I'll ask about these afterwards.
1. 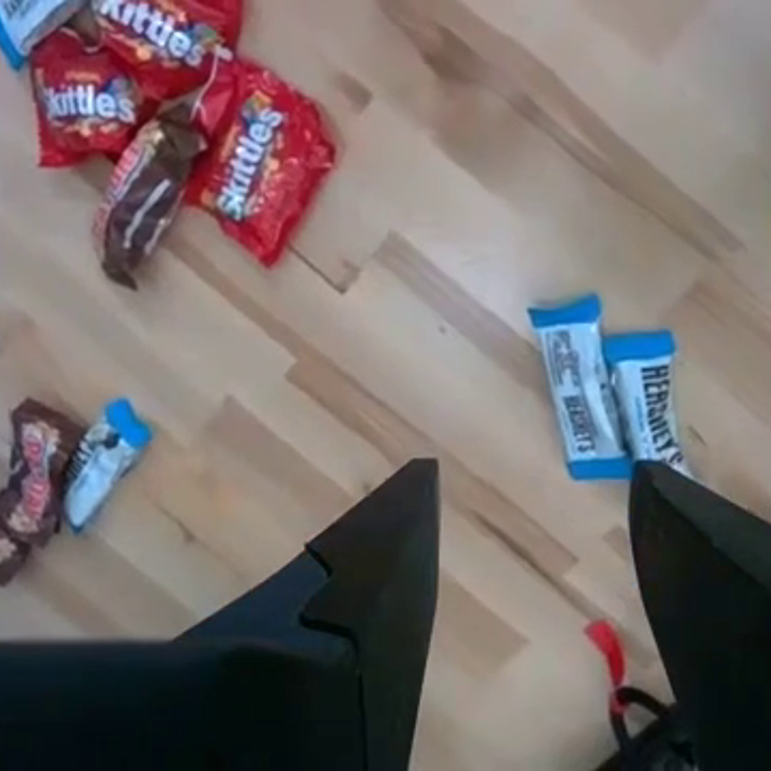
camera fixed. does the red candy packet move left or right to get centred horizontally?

right

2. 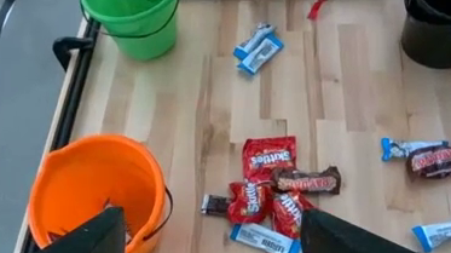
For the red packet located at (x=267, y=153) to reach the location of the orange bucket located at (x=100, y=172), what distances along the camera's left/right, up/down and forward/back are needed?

9.5 inches left, 1.1 inches down and 1.7 inches back

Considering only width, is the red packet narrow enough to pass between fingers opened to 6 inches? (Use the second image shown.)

yes

